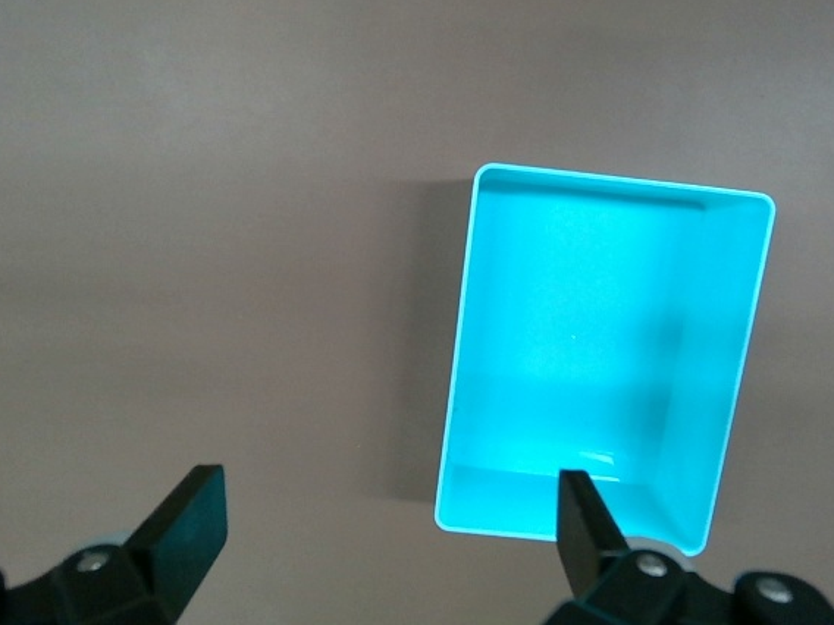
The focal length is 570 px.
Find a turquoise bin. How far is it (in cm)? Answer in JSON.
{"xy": [611, 288], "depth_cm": 56.3}
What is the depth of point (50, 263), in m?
0.573
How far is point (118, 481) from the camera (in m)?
0.605
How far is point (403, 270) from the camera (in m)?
0.567
